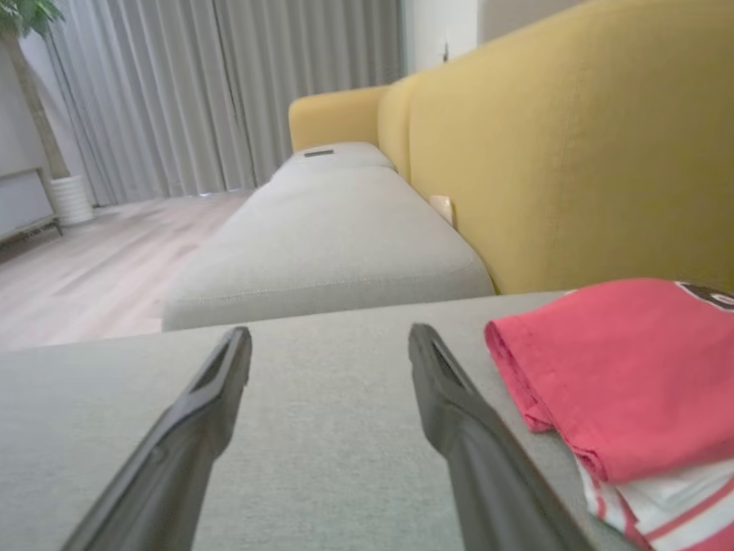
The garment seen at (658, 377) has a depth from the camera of 23.1cm.
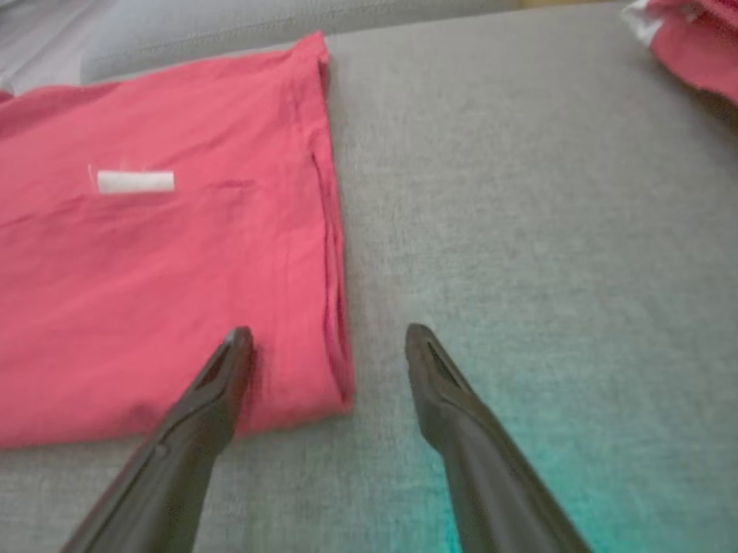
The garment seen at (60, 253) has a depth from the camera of 12.6cm.
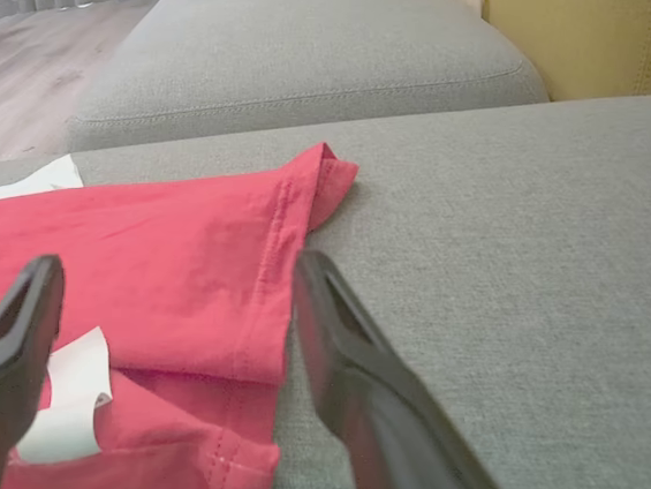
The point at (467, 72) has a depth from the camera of 65.1cm.
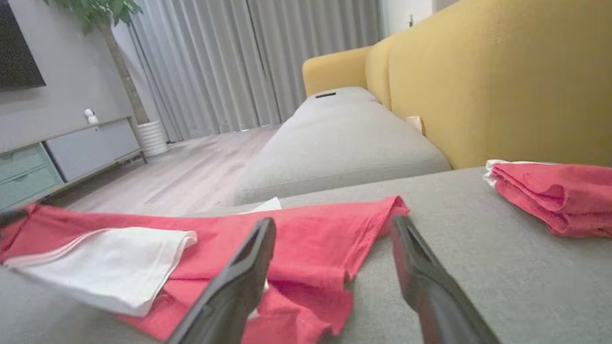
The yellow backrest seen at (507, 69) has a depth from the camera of 51.0cm.
